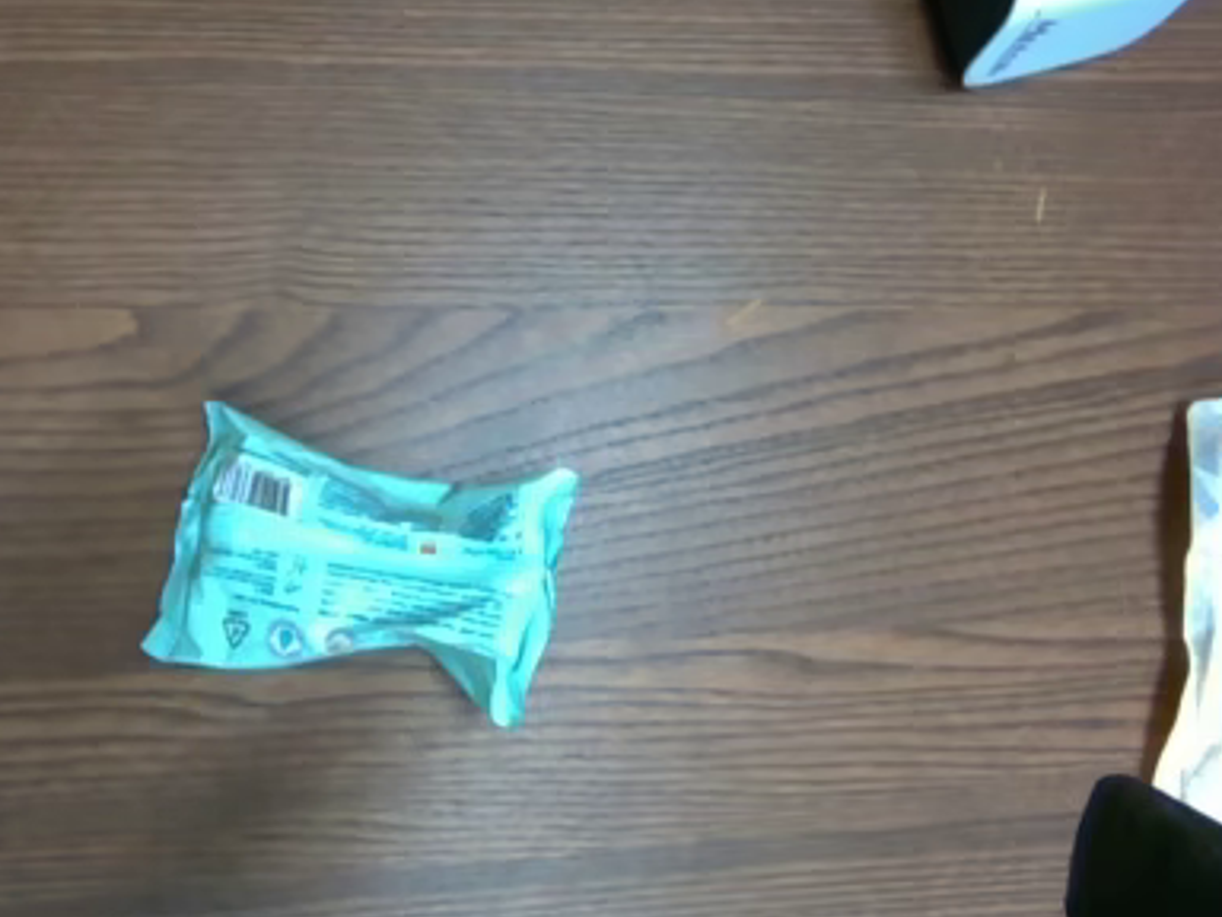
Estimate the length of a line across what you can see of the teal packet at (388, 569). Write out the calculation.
True span ≈ 12.4 cm
Opposite edges: (179, 529), (554, 601)
Span in the image = √((554 - 179)² + (601 - 529)²) = 382 px
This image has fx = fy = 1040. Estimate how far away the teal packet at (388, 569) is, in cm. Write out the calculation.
Distance from the camera = focal length × true span / span in the image = 1040 × 12.4 / 382 = 33.8 cm
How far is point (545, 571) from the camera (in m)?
0.331
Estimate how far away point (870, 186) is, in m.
0.398
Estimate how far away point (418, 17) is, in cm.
37.5
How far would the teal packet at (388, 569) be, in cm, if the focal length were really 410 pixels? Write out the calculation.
Distance from the camera = focal length × true span / span in the image = 410 × 12.4 / 382 = 13.3 cm
